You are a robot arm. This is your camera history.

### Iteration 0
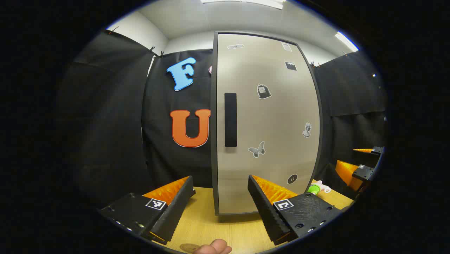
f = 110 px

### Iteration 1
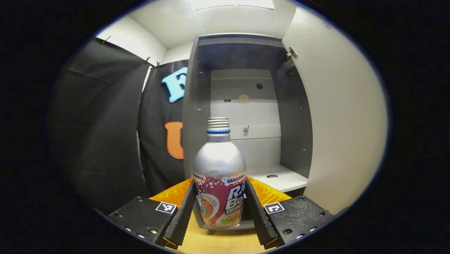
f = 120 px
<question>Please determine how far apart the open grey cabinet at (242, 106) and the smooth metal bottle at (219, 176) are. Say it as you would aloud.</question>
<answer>forty-seven centimetres</answer>
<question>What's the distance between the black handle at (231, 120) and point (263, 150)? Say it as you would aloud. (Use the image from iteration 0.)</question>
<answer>twelve centimetres</answer>
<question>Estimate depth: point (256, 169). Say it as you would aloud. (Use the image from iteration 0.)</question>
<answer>twenty-eight centimetres</answer>
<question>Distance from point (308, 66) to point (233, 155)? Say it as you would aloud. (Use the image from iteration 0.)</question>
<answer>forty-five centimetres</answer>
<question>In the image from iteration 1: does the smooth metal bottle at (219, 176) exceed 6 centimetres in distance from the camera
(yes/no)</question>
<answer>yes</answer>
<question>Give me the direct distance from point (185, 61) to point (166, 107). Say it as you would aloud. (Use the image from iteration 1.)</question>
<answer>fifty-four centimetres</answer>
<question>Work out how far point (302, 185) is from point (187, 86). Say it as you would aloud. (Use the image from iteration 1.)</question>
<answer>forty-three centimetres</answer>
